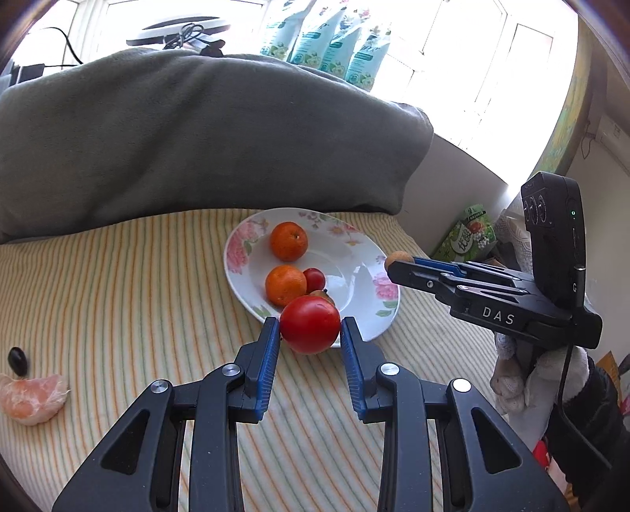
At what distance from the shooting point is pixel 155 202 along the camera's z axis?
0.740ft

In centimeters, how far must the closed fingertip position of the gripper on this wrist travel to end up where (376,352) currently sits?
5.0

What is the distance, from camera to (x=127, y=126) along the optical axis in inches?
5.76

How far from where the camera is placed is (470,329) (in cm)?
26.6

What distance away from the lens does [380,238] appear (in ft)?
1.157

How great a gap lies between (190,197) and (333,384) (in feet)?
0.801

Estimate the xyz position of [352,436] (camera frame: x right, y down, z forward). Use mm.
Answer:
(32, 132, 145)

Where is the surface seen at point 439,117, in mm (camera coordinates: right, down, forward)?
(856, -959, 1231)

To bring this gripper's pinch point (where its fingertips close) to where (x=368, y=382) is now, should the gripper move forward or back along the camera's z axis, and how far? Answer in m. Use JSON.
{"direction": "back", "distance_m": 0.058}

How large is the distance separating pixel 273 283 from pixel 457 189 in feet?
1.791

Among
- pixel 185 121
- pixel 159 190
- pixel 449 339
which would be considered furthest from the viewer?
pixel 449 339

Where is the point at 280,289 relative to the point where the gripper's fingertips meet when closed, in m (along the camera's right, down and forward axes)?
(-0.024, -0.011, 0.068)

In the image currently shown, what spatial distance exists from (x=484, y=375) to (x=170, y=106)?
448 mm

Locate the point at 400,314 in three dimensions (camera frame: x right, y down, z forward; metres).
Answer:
(0.102, 0.060, 0.256)

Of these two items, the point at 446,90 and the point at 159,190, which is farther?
the point at 446,90

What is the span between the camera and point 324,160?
0.950 feet

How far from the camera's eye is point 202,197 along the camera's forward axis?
0.257 metres

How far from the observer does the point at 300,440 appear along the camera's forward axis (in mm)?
135

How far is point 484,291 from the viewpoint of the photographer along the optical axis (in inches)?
4.50

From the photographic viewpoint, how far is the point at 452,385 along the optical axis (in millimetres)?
65

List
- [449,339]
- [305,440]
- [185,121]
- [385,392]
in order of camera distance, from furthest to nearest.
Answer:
[449,339] → [185,121] → [305,440] → [385,392]

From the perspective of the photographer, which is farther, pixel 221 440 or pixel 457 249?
pixel 457 249

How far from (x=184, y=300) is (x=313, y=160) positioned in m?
0.218

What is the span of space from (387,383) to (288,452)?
0.365ft

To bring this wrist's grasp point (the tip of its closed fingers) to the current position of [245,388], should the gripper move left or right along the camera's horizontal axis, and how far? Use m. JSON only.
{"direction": "left", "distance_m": 0.022}

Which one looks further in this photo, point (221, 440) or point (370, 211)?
point (370, 211)
